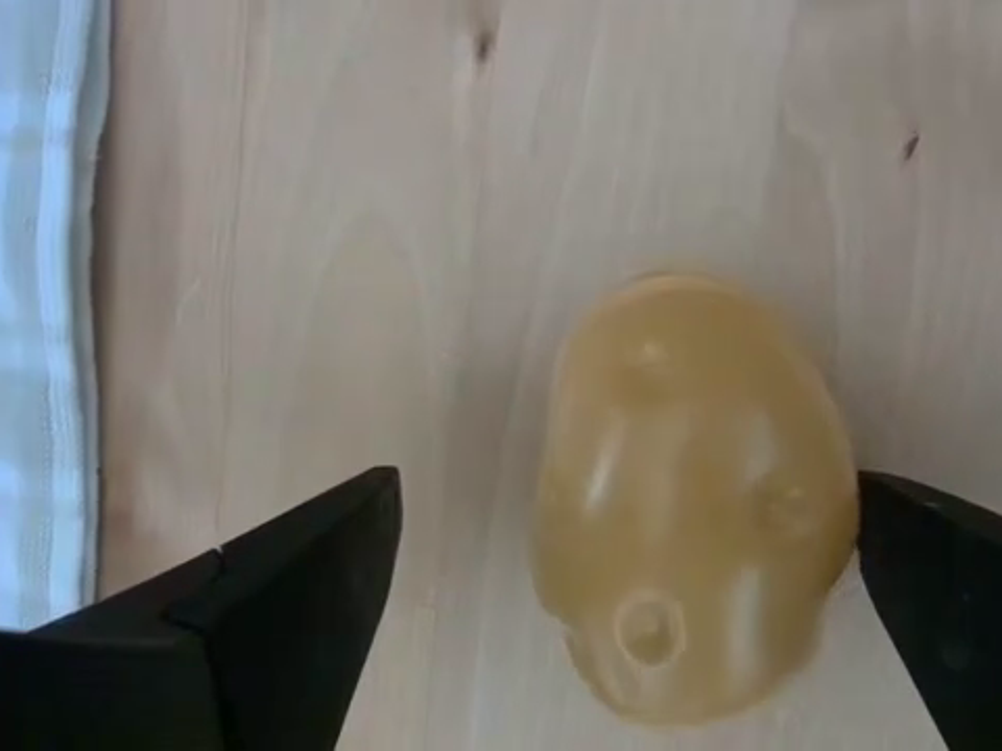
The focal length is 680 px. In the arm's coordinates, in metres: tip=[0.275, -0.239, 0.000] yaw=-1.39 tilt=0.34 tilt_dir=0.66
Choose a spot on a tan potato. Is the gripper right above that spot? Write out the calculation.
Tan potato: at (696, 495)
Going straight down, the gripper lands at: (609, 500)
Gap right in the picture ≈ 0.013 m
Gap up in the picture ≈ 0.005 m
Picture right, in the arm's axes = (cos(yaw), sin(yaw)) = (cos(-1.39), sin(-1.39)) = (0.180, -0.984)
Picture up, in the arm's axes = (-sin(yaw), cos(yaw)) = (0.984, 0.180)
Move = gap right × picture right + gap up × picture up = 0.013 × (0.180, -0.984) + 0.005 × (0.984, 0.180) = (0.007, -0.012) m
Target = tip + move = (0.275, -0.239) + (0.007, -0.012) = (0.282, -0.251) m
Distance to move = √(0.007² + (-0.012)²) = 0.014 m
Lined up (within 0.02 m)? 0.014 < 0.02, so yes
